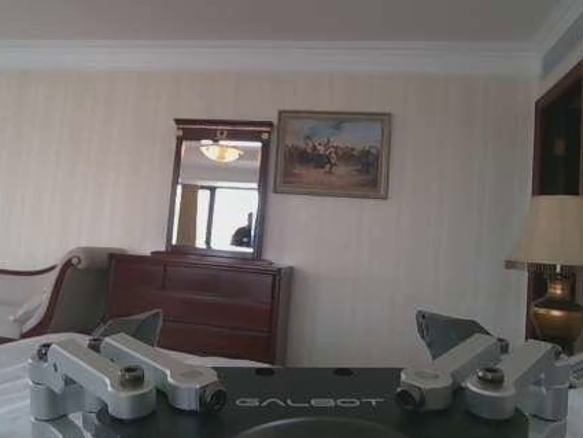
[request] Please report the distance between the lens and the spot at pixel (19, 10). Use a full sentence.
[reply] The distance between the lens and the spot at pixel (19, 10) is 3.46 meters.
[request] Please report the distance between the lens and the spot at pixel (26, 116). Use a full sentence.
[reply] The distance between the lens and the spot at pixel (26, 116) is 4.08 meters.
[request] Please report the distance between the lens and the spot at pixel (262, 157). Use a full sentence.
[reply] The distance between the lens and the spot at pixel (262, 157) is 3.76 meters.
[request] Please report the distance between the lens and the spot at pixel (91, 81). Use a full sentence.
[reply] The distance between the lens and the spot at pixel (91, 81) is 4.02 meters.
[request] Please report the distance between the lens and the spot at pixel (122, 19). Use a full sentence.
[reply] The distance between the lens and the spot at pixel (122, 19) is 3.55 meters.
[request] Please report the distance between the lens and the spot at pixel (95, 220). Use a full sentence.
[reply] The distance between the lens and the spot at pixel (95, 220) is 3.94 meters.
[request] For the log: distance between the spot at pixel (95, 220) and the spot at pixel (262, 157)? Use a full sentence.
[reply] Going straight from the spot at pixel (95, 220) to the spot at pixel (262, 157) covers 1.34 meters.
